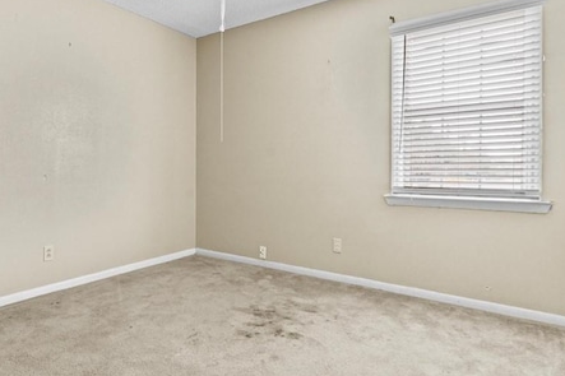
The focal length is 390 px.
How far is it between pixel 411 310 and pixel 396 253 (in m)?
0.53

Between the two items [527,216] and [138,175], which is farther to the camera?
[138,175]

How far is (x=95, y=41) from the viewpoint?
129 inches

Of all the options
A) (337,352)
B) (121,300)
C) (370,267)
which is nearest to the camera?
(337,352)

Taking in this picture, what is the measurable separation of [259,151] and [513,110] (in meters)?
2.17

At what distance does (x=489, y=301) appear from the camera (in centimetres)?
303

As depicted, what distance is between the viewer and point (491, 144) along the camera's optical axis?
9.73 feet

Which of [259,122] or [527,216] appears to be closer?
[527,216]

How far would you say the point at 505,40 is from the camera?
9.53 feet

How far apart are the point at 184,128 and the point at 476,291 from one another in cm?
320

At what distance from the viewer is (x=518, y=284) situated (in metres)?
2.94

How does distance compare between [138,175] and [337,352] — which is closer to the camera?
[337,352]

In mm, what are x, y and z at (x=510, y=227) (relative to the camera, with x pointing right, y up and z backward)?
(1577, -275, -2941)

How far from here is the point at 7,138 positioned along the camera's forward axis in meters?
2.67

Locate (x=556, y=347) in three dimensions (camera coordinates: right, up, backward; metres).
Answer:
(1.56, -0.92, -2.47)

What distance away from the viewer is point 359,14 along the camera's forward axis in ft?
11.4

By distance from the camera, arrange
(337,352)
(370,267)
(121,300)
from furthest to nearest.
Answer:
(370,267) > (121,300) > (337,352)

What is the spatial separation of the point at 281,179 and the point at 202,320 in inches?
68.8

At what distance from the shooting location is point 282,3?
3589mm

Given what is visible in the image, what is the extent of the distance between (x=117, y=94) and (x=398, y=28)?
100 inches

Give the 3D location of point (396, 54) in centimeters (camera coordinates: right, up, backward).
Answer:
(91, 110, -329)

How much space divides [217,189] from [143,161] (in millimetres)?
901

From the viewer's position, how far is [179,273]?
12.1 feet
